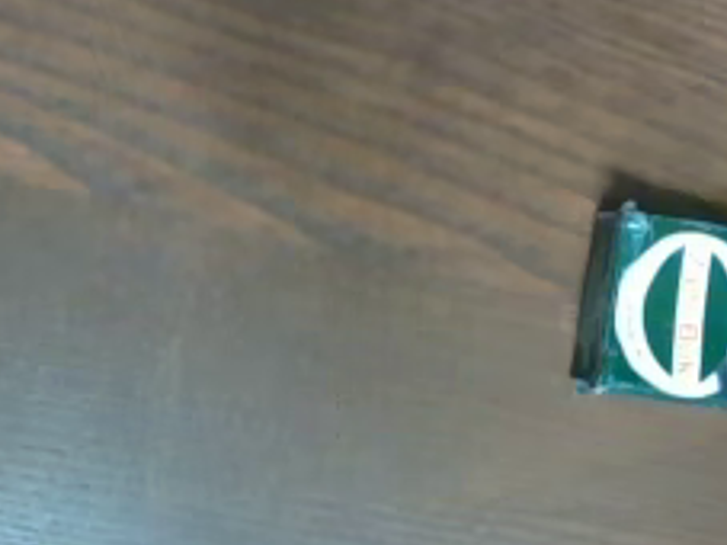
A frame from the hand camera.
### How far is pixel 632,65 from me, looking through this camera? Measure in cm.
37

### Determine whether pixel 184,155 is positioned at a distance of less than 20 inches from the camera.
Yep.

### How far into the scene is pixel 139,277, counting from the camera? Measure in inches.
14

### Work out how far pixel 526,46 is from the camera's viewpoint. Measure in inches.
14

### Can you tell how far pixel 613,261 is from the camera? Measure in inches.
14

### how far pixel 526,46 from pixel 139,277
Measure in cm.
15

